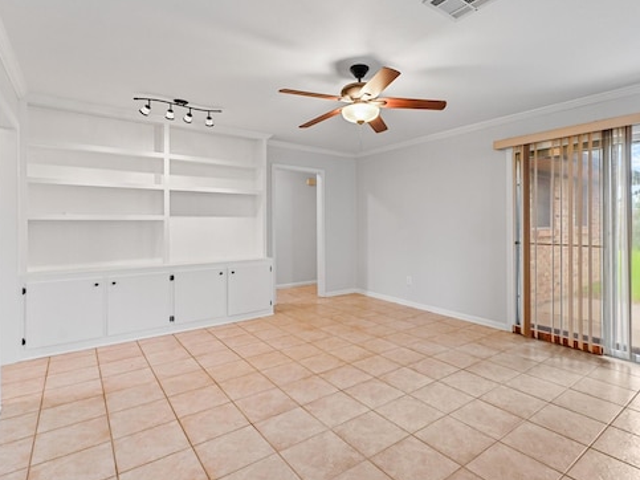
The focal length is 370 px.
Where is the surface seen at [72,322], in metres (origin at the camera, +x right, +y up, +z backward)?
(-2.38, -0.80, -3.86)

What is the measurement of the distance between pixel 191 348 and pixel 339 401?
6.25 ft

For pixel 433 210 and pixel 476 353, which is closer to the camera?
pixel 476 353

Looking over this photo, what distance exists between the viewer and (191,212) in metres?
4.97

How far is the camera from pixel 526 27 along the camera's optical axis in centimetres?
220

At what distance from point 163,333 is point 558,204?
4457 mm

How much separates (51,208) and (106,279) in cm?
100

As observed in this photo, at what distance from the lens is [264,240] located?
206 inches

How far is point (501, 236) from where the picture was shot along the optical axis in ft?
13.5

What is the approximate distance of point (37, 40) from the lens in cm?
267

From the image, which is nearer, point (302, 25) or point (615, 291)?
point (302, 25)

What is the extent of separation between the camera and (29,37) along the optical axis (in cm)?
264

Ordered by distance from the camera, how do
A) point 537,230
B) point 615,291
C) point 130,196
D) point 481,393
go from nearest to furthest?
1. point 481,393
2. point 615,291
3. point 537,230
4. point 130,196

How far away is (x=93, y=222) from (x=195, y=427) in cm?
299

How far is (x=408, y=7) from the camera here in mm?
2060

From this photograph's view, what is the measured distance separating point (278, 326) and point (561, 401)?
3.01 metres

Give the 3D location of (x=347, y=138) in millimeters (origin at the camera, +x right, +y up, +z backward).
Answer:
(421, 1454, -5284)

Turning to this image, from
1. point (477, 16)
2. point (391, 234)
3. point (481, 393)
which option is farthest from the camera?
point (391, 234)

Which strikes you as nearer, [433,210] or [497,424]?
[497,424]

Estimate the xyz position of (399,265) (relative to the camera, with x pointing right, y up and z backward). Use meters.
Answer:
(1.24, -0.40, -5.59)

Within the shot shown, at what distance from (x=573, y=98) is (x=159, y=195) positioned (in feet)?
15.3

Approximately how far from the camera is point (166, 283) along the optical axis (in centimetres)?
436

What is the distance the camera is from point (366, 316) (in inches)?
193
